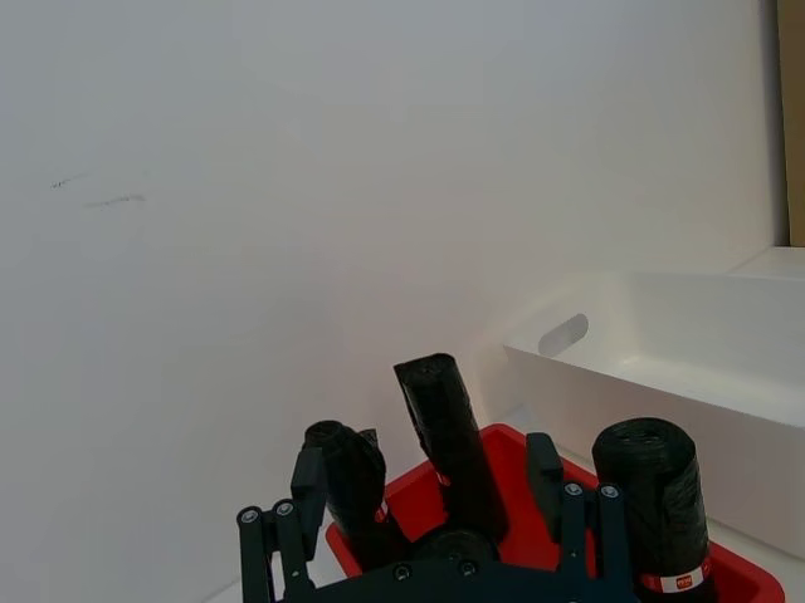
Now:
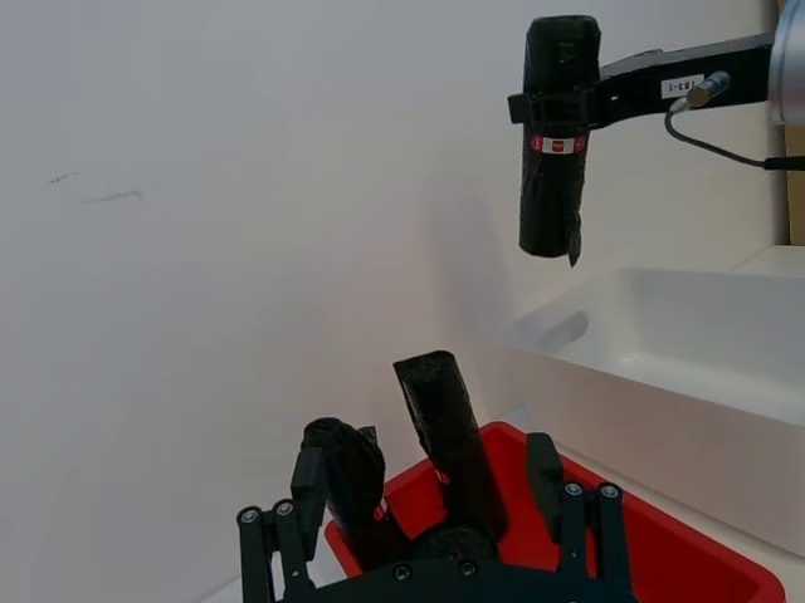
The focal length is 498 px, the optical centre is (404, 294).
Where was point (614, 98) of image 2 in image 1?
moved
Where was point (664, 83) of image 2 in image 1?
moved
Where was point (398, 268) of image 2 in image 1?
[398, 271]
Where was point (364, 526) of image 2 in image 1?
[364, 529]
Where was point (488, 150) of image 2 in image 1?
[488, 153]
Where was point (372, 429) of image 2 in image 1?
[373, 431]
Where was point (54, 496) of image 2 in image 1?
[56, 500]
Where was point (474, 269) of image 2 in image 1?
[474, 272]
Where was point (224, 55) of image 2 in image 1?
[225, 60]
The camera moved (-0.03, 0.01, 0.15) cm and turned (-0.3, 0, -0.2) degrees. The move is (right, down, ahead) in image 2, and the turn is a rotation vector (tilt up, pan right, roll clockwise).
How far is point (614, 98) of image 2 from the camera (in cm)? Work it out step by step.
Match in image 1: it moved, so can't triangulate
Depth ≈ 31.1 cm
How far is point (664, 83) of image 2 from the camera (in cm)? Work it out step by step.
Match in image 1: it moved, so can't triangulate
Depth ≈ 29.3 cm
